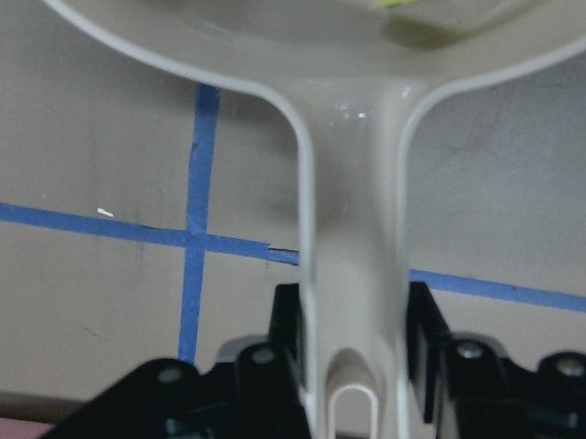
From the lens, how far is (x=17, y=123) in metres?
0.236

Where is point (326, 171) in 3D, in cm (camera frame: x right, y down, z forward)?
(1.0, -1.5, 15.6)

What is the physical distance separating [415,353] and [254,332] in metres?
0.158

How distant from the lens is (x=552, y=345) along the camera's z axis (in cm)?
27.9

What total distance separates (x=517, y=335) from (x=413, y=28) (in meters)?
0.180

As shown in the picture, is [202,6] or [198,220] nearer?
[202,6]

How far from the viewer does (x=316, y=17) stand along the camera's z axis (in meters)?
0.187

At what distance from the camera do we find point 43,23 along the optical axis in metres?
0.217

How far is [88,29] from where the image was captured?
0.142 m

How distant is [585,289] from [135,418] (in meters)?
0.246

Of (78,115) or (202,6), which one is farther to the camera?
(78,115)

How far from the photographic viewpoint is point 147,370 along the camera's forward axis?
0.346 feet

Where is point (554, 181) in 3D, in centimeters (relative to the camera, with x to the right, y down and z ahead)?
(12.4, -1.8, 23.9)

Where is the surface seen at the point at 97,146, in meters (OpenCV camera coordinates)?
(-0.090, -0.034, 0.239)

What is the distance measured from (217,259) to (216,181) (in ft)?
0.137

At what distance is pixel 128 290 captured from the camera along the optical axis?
10.64 inches

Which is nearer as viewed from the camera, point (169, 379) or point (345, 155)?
point (169, 379)

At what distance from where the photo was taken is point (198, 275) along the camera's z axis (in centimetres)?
26.5

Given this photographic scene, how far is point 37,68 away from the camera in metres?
0.225

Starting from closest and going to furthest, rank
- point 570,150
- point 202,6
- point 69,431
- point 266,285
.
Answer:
point 69,431 < point 202,6 < point 570,150 < point 266,285

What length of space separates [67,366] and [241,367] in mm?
221

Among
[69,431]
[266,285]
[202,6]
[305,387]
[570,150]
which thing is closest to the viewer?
[69,431]

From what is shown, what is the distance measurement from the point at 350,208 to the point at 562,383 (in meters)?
0.076
